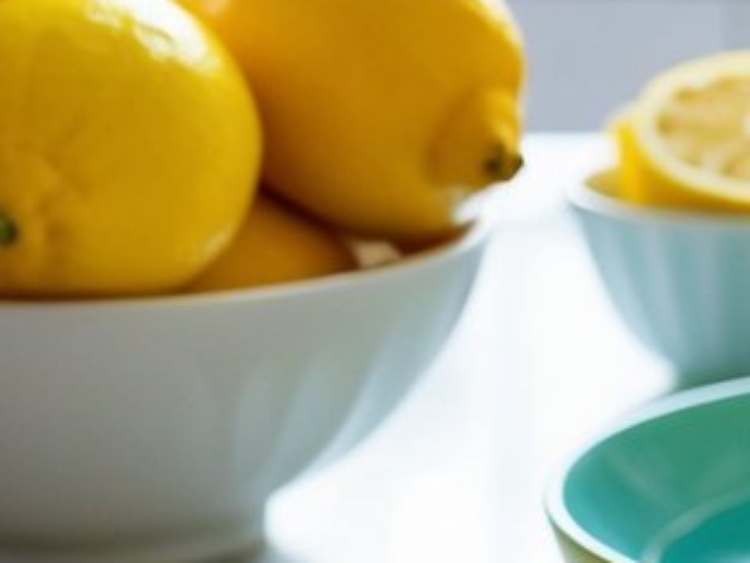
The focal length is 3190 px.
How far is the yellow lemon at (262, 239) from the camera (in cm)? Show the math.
Edge pixels: (191, 285), (353, 266)
Real size ≈ 5.0 cm
Size in pixels = √((353 − 191)² + (285 − 266)²) = 163 px
Depth = focal length × real size ÷ size in pixels = 3190 × 5.0 ÷ 163 = 97.9 cm
